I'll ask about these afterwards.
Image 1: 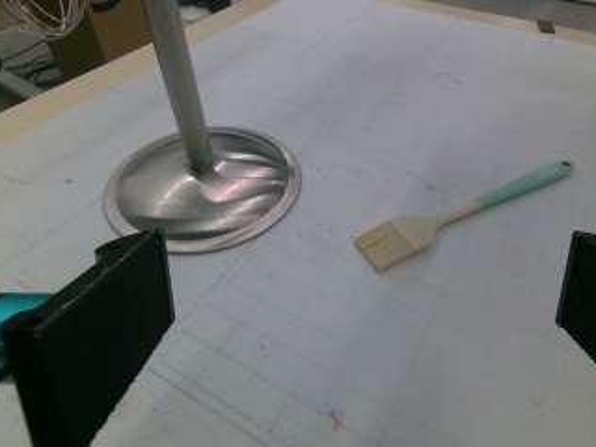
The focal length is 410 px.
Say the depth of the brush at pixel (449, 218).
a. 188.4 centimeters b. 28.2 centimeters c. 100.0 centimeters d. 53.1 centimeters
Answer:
b
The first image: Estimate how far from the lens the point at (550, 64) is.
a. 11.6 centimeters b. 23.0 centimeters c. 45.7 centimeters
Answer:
c
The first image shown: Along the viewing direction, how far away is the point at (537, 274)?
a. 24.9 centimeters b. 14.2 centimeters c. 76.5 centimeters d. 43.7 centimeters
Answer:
a
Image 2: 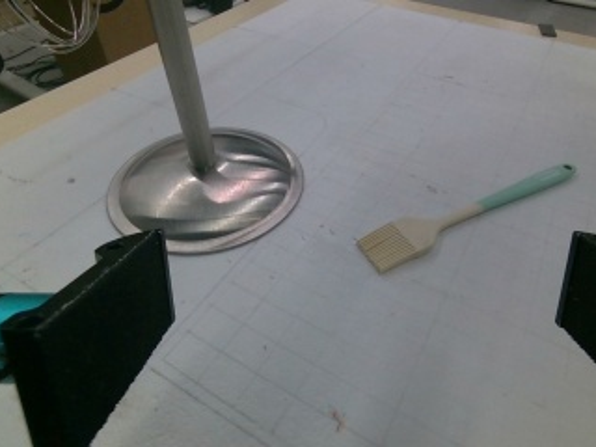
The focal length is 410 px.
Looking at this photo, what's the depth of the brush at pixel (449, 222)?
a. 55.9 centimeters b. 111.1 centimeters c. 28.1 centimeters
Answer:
c
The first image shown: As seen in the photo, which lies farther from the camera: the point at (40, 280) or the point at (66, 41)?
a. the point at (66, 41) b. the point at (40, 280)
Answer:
a
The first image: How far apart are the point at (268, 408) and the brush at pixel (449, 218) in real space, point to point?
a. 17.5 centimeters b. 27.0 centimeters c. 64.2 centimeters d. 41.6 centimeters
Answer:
a
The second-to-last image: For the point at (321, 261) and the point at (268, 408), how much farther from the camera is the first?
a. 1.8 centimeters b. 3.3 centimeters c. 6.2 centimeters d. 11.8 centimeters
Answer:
c
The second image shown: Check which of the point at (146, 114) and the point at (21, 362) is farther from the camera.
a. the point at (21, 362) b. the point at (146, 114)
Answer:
b
